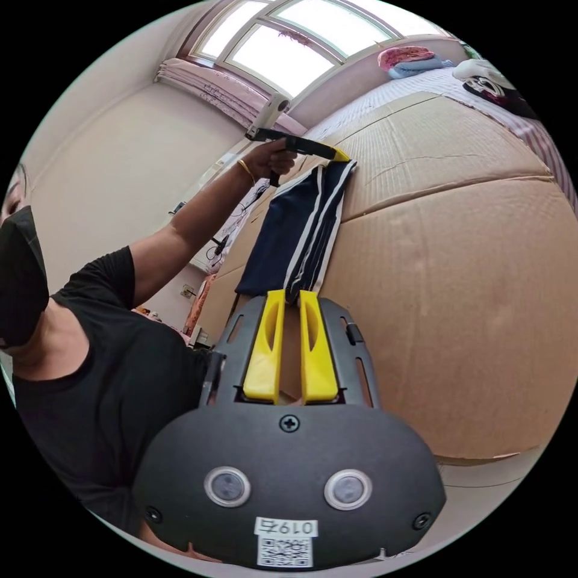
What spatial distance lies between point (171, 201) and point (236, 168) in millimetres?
1886

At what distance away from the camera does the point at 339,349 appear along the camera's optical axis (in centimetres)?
7.7

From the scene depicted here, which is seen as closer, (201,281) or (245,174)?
(245,174)

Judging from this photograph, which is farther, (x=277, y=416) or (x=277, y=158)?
(x=277, y=158)

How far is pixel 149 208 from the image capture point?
1.32 metres

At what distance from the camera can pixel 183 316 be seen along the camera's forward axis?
174.2 centimetres

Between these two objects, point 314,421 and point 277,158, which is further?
point 277,158

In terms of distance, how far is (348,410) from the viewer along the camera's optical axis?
0.05m

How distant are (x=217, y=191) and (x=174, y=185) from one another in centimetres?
192.3

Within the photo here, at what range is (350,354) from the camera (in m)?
0.07

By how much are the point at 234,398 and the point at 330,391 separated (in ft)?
0.12

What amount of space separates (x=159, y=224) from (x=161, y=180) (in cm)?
50.9

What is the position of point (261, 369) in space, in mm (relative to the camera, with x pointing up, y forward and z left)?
(-33, 68, 12)

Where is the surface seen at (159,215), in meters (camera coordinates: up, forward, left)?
(0.854, 1.432, 1.443)

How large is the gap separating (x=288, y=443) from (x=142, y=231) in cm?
219.3

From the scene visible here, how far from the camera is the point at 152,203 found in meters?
1.32

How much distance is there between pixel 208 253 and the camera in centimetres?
169.3

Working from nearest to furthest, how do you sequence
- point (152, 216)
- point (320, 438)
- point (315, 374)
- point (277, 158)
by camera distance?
point (320, 438)
point (315, 374)
point (277, 158)
point (152, 216)

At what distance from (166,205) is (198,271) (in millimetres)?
882

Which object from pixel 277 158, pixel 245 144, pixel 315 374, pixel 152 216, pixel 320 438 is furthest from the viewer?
pixel 245 144

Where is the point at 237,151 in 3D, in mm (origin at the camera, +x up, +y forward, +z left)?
(2051, 1877, 755)

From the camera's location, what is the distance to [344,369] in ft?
0.22

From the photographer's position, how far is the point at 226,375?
0.06m
